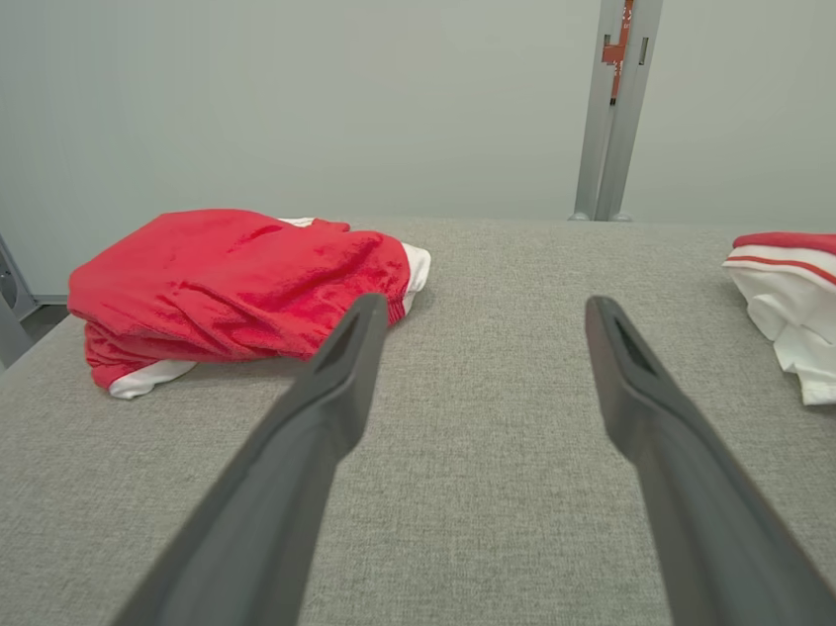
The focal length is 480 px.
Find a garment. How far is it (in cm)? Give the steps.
Position in the image: (227, 284)
Edge pixels: (85, 320), (409, 246)
Span in the image = √((409 − 85)² + (320 − 246)²) = 332 px
True span ≈ 17.7 cm
Distance from the camera = focal length × true span / span in the image = 480 × 17.7 / 332 = 25.6 cm
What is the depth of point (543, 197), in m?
0.76
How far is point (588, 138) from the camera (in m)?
0.72
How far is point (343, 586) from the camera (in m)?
0.18
